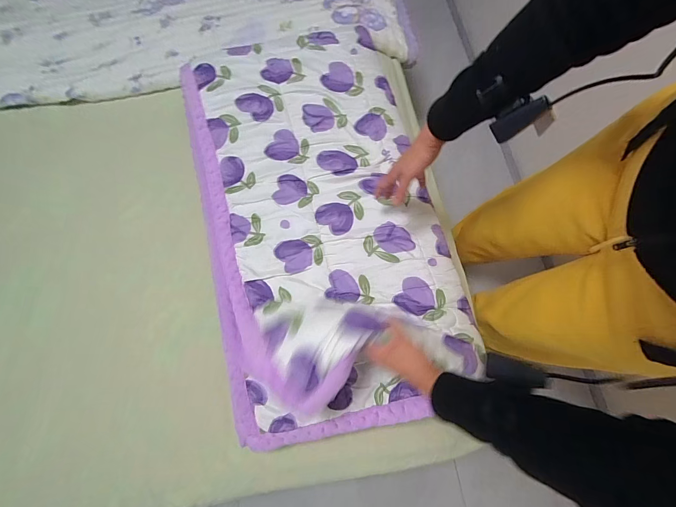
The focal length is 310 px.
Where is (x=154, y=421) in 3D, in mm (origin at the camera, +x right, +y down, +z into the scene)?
(-419, 383, 717)

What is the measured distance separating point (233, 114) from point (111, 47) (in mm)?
582

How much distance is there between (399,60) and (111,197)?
0.920 metres

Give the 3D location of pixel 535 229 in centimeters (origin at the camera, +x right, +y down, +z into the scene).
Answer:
(37.9, -4.5, 60.3)

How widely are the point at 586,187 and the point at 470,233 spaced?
1.025ft

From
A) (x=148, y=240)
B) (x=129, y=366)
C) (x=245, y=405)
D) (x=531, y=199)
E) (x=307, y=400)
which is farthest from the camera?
(x=148, y=240)

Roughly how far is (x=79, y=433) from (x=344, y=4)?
51.61 inches

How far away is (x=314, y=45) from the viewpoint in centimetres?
79.8

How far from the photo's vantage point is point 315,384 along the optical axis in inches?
19.02

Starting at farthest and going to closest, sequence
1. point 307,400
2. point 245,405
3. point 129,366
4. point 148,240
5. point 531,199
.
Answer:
1. point 148,240
2. point 129,366
3. point 245,405
4. point 531,199
5. point 307,400

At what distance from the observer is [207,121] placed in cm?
74.7

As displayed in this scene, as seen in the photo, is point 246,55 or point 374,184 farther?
point 246,55

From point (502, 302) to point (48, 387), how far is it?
1.034 metres

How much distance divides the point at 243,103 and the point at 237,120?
0.143ft

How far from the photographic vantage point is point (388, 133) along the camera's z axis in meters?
0.749

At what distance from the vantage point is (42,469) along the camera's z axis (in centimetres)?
68.1

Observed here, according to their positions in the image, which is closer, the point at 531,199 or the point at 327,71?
the point at 531,199

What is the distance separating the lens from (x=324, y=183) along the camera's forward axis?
2.346 feet

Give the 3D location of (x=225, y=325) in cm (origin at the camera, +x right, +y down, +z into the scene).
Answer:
(-24.1, 15.4, 67.6)

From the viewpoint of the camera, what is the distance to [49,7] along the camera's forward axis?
1.028 metres

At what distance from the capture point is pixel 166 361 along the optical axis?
2.564 ft

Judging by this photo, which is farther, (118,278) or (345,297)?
(118,278)

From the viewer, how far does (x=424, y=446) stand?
68.7cm
